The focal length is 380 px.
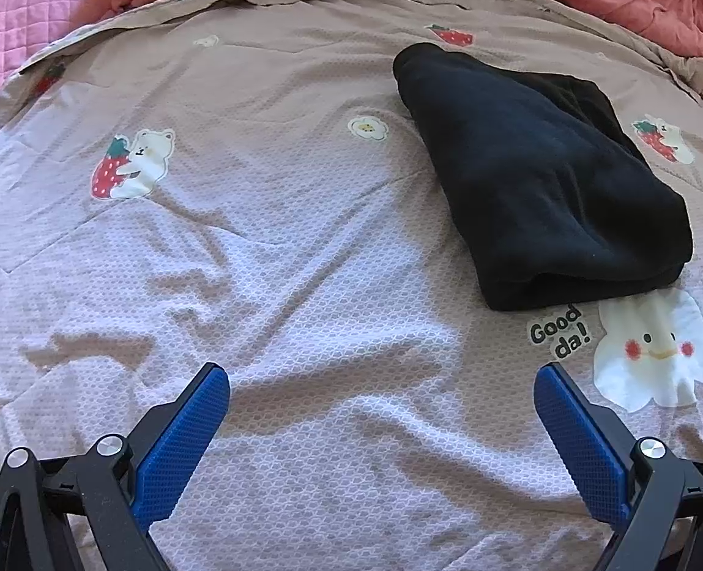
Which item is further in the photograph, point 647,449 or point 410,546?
point 410,546

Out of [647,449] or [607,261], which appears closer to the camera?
[647,449]

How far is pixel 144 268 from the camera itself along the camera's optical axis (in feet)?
0.746

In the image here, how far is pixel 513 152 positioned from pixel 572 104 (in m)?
0.141

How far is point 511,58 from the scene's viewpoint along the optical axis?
365 millimetres

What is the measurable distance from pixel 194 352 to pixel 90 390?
7.5 cm

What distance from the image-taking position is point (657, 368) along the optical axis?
0.192 m

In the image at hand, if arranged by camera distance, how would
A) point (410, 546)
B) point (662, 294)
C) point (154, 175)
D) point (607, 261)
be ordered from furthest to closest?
point (154, 175) > point (662, 294) > point (607, 261) > point (410, 546)

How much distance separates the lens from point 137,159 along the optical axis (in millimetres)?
282

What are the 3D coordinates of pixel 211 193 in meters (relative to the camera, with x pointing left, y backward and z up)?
(0.105, -0.261, 0.067)

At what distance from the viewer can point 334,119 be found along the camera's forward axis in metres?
0.302

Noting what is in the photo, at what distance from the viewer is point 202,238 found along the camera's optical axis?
240 millimetres

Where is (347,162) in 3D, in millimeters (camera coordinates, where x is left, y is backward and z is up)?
(4, -276, 93)

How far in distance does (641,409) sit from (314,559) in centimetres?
21.2

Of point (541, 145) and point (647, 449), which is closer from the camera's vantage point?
point (647, 449)

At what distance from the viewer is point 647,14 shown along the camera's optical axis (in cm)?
38.4

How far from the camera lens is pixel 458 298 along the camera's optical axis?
0.218 meters

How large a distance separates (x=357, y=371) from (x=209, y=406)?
3.89 inches

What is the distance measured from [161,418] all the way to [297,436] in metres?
0.106

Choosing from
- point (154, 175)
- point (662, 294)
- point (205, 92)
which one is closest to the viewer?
point (662, 294)

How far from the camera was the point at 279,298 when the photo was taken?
0.215 m

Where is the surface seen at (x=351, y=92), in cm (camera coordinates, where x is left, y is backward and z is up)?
(0.2, -32.2, 18.1)

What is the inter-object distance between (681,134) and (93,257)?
0.641 m
